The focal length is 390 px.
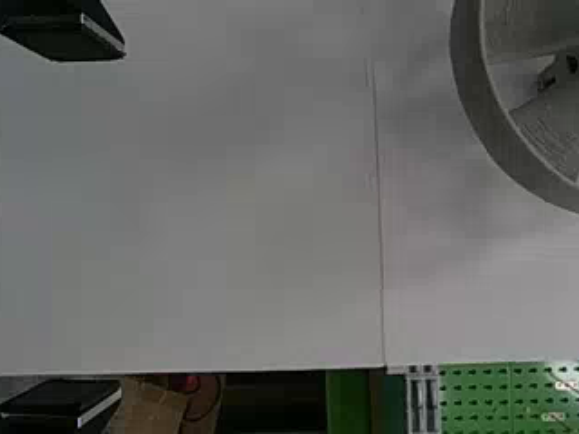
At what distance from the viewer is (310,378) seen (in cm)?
126.0

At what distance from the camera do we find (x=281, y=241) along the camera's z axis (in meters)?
0.420

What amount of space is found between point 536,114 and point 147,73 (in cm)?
39.8

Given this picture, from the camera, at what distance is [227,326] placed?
1.378 ft

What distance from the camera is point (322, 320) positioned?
411 millimetres

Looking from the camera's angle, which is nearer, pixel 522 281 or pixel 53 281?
pixel 522 281

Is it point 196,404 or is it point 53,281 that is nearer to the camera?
point 53,281

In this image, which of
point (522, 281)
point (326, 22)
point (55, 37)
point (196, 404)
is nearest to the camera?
point (55, 37)

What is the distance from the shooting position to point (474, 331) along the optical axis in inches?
15.58

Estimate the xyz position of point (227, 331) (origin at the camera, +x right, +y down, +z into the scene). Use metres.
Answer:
(-0.065, 0.122, 0.420)

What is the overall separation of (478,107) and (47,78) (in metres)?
0.459

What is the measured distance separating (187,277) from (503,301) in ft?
1.110

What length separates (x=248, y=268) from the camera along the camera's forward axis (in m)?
0.422

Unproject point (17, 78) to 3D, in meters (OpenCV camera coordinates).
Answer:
(-0.308, -0.157, 0.468)

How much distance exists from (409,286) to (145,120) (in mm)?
341

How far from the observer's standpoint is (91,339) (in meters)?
0.433

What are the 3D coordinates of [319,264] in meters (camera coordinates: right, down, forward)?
(0.032, 0.051, 0.415)

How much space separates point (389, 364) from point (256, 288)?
0.163 metres

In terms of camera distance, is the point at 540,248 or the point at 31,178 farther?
the point at 31,178

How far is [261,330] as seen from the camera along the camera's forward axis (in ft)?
1.366

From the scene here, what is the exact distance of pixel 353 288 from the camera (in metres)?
0.410

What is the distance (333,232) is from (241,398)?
105.0 cm

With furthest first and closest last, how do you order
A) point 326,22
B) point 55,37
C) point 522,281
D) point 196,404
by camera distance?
point 196,404, point 326,22, point 522,281, point 55,37
